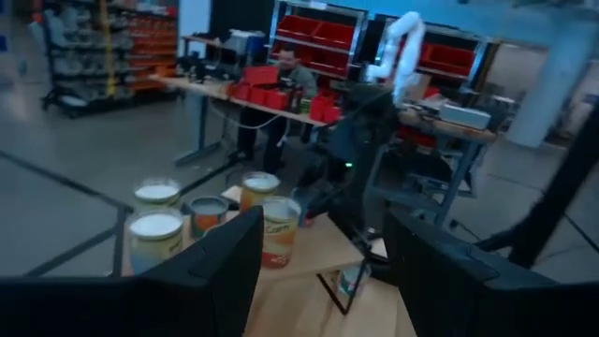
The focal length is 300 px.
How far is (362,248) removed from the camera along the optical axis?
0.637 metres

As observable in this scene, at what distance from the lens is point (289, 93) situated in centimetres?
242.4

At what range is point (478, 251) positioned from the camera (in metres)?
0.072

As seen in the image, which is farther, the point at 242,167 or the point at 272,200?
the point at 242,167

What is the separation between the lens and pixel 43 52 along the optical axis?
3.177m

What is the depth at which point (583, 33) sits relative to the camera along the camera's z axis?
4207 millimetres

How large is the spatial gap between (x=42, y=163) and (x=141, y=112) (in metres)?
1.740

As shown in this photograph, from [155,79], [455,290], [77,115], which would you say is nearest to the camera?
[455,290]

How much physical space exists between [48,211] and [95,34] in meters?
2.475

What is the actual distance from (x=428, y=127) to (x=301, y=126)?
1142 mm

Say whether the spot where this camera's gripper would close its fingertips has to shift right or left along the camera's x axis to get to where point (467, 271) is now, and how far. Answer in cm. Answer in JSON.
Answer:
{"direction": "right", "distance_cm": 2.5}

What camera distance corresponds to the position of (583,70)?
4336 millimetres

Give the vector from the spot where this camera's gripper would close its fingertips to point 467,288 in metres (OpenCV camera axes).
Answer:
(0.025, 0.005, -0.047)

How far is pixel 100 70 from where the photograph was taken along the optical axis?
365.7 centimetres

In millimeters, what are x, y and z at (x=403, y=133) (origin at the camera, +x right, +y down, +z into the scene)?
(1032, -384, 3053)

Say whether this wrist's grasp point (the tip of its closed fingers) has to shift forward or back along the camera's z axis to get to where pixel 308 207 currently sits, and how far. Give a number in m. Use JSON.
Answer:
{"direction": "forward", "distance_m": 0.488}

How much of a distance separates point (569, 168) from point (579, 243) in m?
3.413

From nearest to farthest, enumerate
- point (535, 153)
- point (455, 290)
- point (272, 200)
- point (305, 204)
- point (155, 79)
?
1. point (455, 290)
2. point (272, 200)
3. point (305, 204)
4. point (155, 79)
5. point (535, 153)

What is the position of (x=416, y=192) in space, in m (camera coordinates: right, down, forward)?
(0.978, 0.179, 2.583)

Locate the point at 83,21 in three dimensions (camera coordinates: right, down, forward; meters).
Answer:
(-2.411, -1.665, 3.315)

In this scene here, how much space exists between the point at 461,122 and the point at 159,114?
3.707 meters

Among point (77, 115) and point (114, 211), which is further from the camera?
point (77, 115)

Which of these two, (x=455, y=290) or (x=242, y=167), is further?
(x=242, y=167)

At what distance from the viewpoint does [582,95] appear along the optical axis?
4.448 m

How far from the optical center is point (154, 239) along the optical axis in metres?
0.377

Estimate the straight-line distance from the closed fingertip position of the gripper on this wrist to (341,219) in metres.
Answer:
0.567

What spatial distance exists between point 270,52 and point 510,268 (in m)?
4.697
